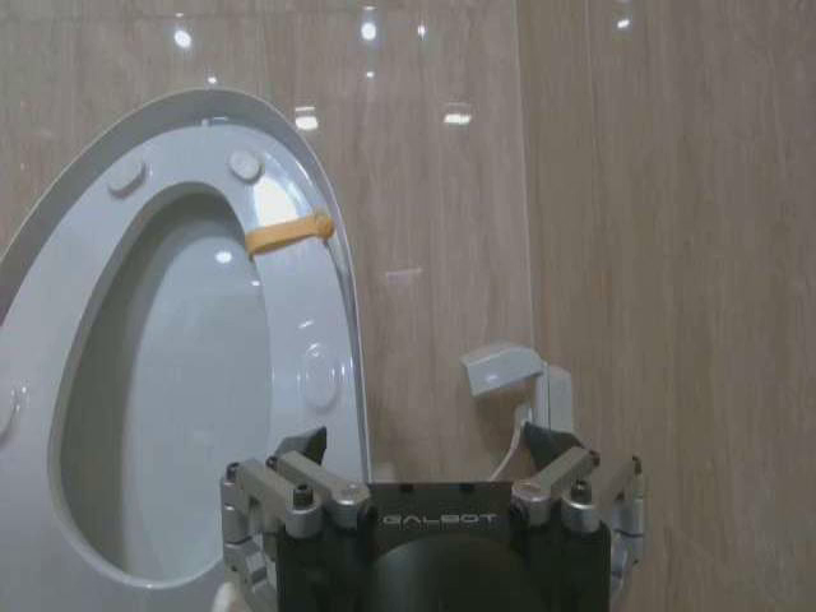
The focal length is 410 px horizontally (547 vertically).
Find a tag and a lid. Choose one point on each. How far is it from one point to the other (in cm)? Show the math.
Tag: at (288, 233), depth ≈ 43.6 cm
Lid: at (166, 383), depth ≈ 45.6 cm
Gap across the image ≈ 18.8 cm
Depth gap = 45.6 - 43.6 = 2.0 cm
Total distance = √(gap across the image² + depth gap²) = √(18.8² + 2.0²) = 18.9 cm
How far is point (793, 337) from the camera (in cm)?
28.4
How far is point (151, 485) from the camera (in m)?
0.44
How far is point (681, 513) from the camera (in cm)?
40.5
